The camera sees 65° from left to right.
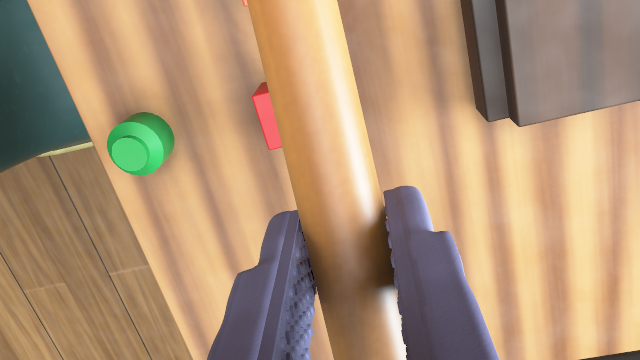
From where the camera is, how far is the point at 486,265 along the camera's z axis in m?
0.462

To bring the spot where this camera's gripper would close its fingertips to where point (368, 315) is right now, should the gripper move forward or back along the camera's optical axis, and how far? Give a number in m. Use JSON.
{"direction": "back", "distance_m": 0.020}

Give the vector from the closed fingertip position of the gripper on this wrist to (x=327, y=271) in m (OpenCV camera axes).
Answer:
(-0.007, 0.010, -0.019)

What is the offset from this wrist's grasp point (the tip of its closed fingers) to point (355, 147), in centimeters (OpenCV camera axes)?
(0.0, -2.3, -2.2)

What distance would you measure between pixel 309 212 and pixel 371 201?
0.017m

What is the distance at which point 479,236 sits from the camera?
450mm

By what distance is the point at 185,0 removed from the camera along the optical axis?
1.252ft

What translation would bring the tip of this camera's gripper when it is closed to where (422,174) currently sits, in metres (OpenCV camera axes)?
(0.079, -0.019, 0.277)

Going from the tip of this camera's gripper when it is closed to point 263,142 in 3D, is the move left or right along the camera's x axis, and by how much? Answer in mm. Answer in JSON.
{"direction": "left", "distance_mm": 57}

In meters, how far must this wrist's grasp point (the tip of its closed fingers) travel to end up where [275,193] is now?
0.295

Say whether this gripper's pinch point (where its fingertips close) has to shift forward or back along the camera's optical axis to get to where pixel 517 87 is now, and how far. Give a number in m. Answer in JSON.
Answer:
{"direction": "forward", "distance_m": 0.179}

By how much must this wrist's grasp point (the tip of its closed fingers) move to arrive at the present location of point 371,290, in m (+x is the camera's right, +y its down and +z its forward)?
(0.004, 0.014, -0.021)

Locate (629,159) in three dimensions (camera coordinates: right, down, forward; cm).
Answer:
(25.5, -1.7, 41.4)

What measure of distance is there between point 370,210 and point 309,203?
16 millimetres

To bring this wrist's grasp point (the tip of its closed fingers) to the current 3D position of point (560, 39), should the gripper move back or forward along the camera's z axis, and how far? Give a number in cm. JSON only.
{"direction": "forward", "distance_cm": 16.5}

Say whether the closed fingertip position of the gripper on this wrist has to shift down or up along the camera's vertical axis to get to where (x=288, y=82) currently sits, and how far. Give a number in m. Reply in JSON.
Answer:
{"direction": "up", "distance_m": 0.039}

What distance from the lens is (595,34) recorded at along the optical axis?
0.315 meters

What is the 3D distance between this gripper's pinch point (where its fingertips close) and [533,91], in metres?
0.234

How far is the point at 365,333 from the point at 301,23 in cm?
8.1

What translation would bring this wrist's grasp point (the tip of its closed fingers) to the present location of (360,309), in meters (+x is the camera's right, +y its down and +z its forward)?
(0.002, 0.019, -0.021)
